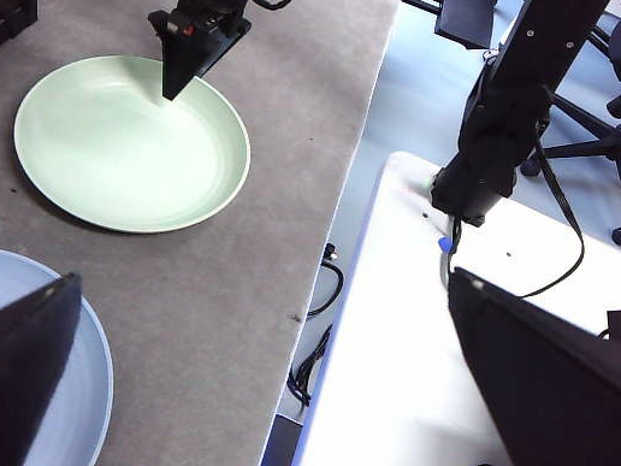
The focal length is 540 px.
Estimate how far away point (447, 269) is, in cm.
51.9
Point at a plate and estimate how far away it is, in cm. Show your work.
Pixel: (129, 159)
Edges: (23, 100), (238, 189)
Size in the image = sqrt((238 - 23)**2 + (189 - 100)**2) = 233 px
Actual size ~ 20.0 cm
Depth = focal length * actual size / size in the image = 540 * 20.0 / 233 = 46.4 cm
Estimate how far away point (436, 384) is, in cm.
44.4
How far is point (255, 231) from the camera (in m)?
0.481
